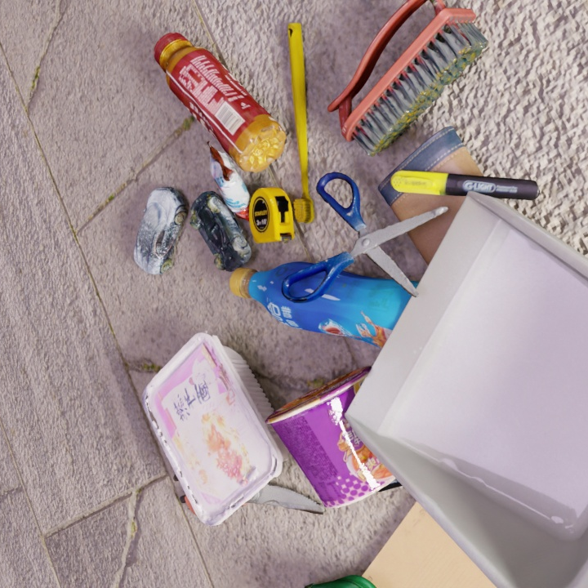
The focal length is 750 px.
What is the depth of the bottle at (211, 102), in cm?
75.7
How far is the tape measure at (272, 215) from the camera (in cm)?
74.6
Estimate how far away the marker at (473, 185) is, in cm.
59.3
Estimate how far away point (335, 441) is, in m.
0.637
